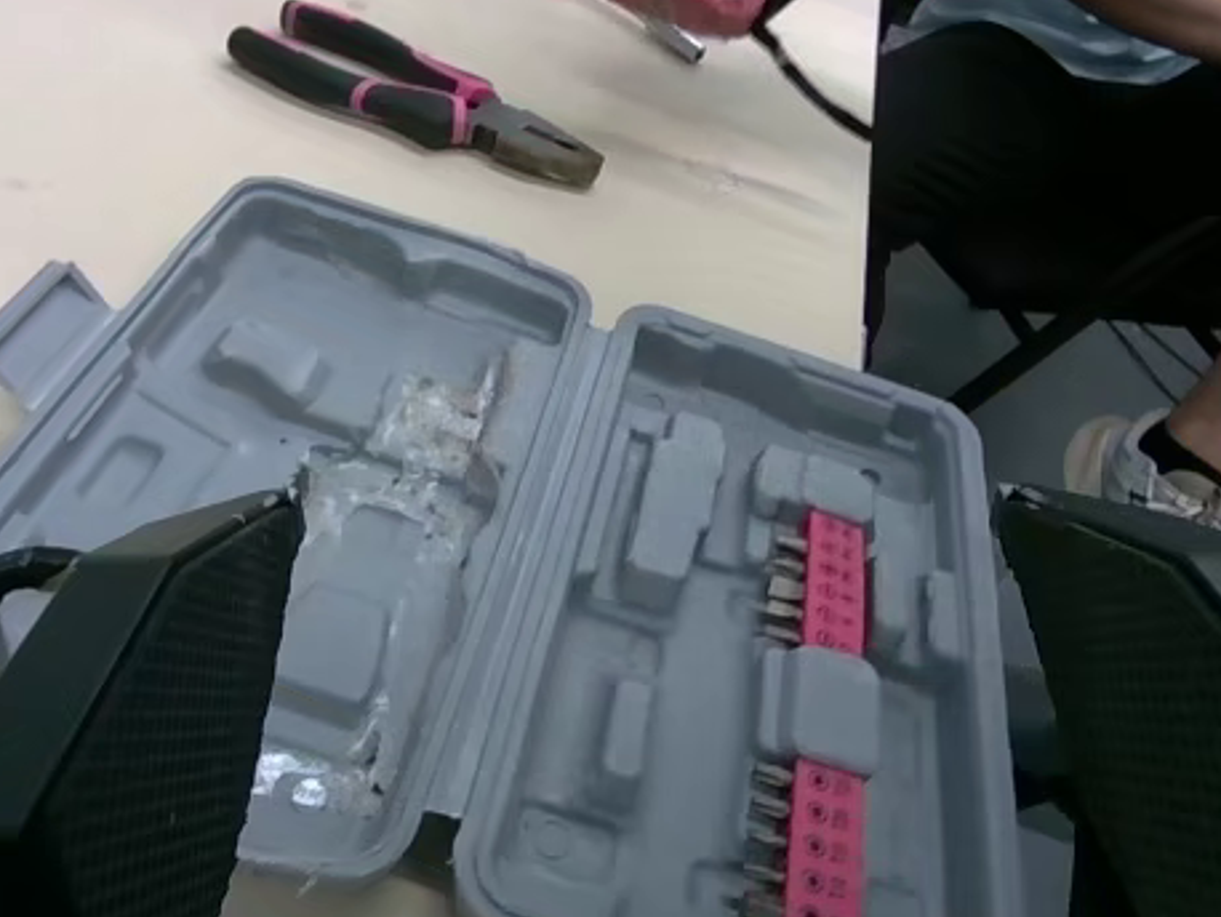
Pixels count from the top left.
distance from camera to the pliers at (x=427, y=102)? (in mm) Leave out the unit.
412

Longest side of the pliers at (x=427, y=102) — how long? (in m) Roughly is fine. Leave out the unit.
0.15

